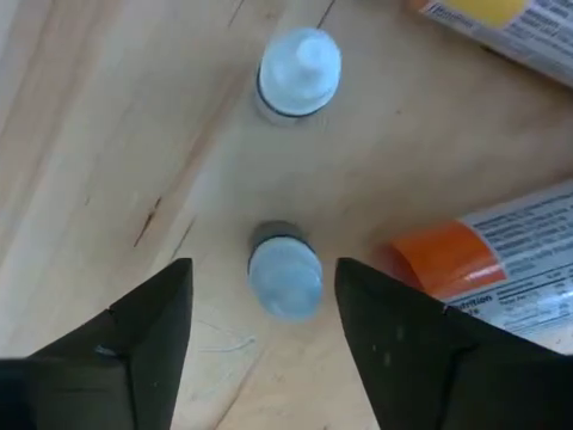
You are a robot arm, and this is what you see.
Query: What's the left-right, up-down, front-back correction to get the jaws on the small white-capped dropper at <285, 269>?
Result: Right: 0.000 m, up: 0.015 m, back: 0.020 m
